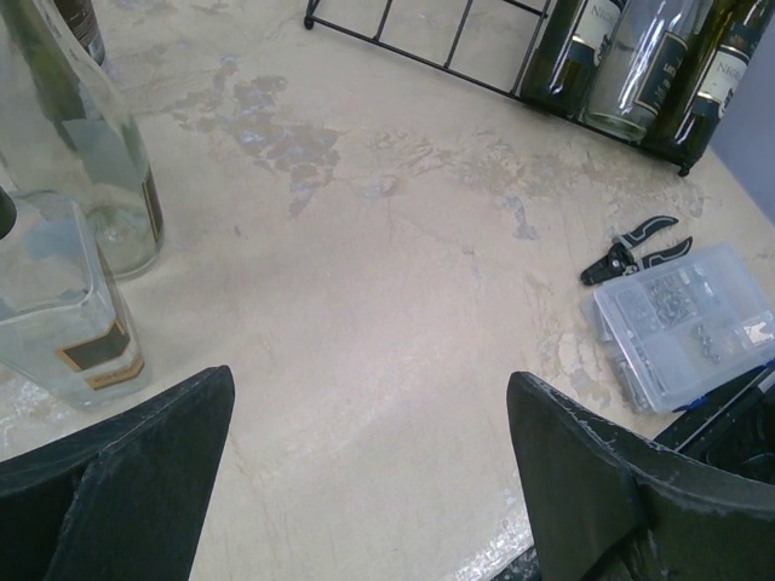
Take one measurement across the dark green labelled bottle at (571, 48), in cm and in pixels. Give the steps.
Real size ≈ 7.0 cm
Opposite edges: (542, 36), (600, 61)
Apparent size = √((600 - 542)² + (61 - 36)²) = 63 px
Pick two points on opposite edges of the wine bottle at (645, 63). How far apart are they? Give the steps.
Real size ≈ 8.0 cm
Opposite edges: (608, 49), (675, 75)
Apparent size = √((675 - 608)² + (75 - 49)²) = 72 px
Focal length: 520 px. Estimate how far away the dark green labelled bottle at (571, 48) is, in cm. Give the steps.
Distance = focal length × real size / apparent size = 520 × 7.0 / 63 = 57.8 cm
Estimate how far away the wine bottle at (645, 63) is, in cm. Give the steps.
Distance = focal length × real size / apparent size = 520 × 8.0 / 72 = 57.8 cm
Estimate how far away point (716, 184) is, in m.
0.689
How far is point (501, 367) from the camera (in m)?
0.501
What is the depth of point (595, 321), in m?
0.550
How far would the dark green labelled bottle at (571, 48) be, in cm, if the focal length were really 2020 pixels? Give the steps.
Distance = focal length × real size / apparent size = 2020 × 7.0 / 63 = 224.4 cm
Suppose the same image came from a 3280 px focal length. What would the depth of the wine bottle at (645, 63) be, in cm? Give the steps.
Distance = focal length × real size / apparent size = 3280 × 8.0 / 72 = 364.4 cm
